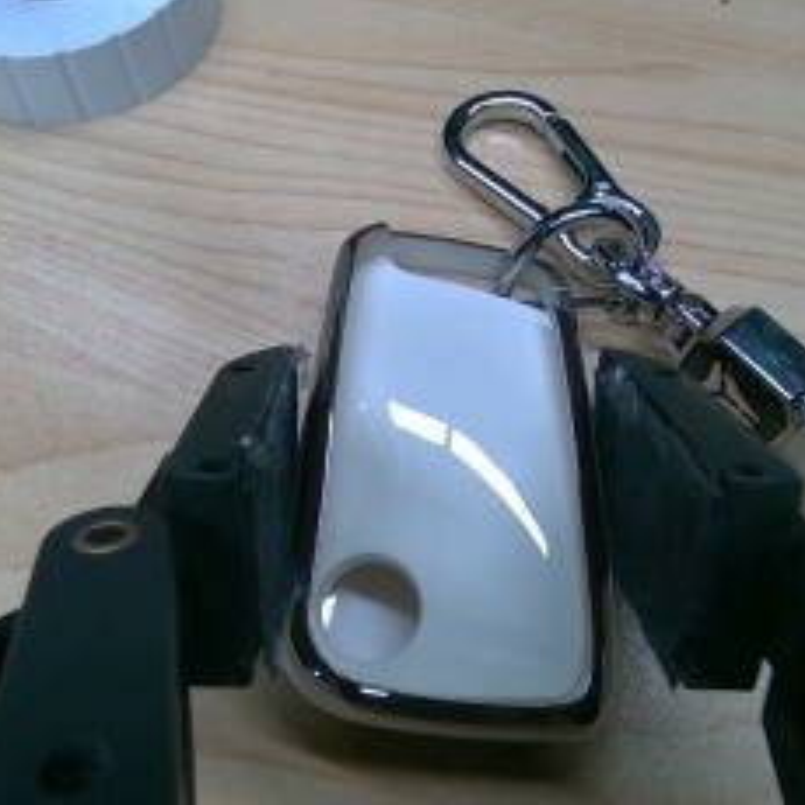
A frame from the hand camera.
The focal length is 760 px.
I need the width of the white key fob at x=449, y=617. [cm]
roughly 3.3 centimetres
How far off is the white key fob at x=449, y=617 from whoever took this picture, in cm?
roughly 7.9 centimetres
